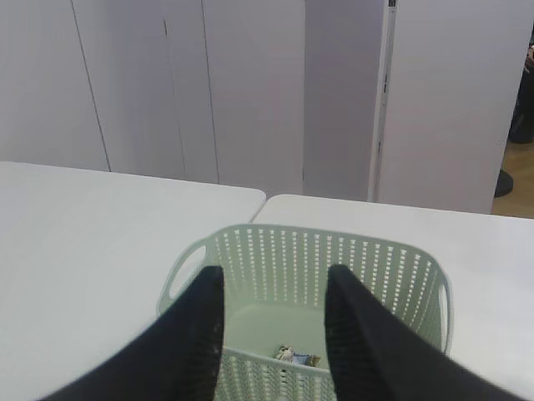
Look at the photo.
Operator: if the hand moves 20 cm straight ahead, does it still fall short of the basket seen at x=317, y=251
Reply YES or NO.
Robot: YES
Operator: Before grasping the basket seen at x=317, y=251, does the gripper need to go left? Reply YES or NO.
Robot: NO
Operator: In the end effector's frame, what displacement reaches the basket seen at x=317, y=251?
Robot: 4.5 cm to the right / 12.9 cm down / 25.0 cm forward
